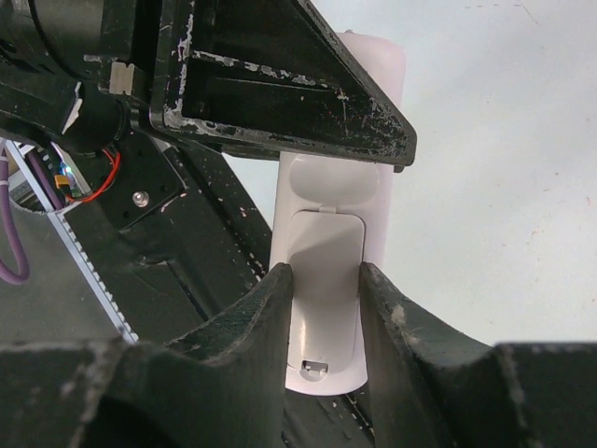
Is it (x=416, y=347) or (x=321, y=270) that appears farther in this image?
(x=321, y=270)

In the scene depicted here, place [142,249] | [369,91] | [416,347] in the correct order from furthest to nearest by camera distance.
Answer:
[142,249] → [369,91] → [416,347]

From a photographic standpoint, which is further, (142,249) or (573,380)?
(142,249)

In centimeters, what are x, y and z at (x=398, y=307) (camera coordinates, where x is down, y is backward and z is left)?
(2.1, -9.7, -2.5)

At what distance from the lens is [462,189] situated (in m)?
0.346

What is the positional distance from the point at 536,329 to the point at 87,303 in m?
0.393

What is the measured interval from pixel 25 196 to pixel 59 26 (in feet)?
0.995

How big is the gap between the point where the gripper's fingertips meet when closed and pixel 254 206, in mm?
227

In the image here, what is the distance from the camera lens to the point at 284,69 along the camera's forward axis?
0.445ft

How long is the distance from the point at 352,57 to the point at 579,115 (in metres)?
0.318

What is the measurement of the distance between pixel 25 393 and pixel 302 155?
0.406 ft

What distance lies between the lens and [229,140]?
0.433 feet

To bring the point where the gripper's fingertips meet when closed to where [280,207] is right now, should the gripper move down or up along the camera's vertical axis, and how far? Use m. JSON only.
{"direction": "up", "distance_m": 0.024}

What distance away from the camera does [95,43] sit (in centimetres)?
14.5

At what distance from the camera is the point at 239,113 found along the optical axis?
13.6 centimetres

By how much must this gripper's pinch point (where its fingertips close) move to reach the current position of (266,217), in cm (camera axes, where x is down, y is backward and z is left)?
(-2.4, -21.6, 3.8)

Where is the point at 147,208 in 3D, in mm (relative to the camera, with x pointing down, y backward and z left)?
(-14, -367, 133)

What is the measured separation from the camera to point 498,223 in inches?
13.37

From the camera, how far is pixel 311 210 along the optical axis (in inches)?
5.85

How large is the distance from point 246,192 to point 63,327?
0.201 m

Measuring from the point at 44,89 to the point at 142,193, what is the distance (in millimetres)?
123

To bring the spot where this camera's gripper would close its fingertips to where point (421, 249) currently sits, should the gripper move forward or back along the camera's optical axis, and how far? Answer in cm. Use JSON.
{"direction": "forward", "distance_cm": 19.5}

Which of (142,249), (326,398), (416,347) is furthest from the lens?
(142,249)

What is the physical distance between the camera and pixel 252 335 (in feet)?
0.269

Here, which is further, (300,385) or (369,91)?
(300,385)

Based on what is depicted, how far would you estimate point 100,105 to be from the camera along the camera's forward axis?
337 mm

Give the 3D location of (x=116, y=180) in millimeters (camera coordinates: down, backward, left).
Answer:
(-39, -373, 163)
